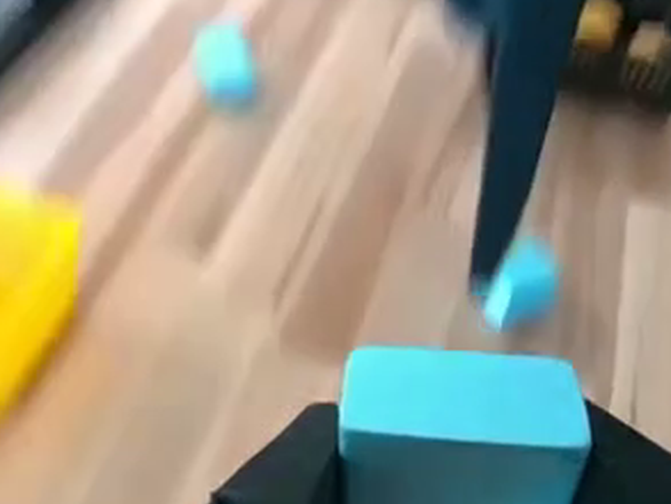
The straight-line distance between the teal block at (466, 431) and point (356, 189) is thirty-eight centimetres.
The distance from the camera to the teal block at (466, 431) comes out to eight centimetres.
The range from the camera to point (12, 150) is forty-seven centimetres.
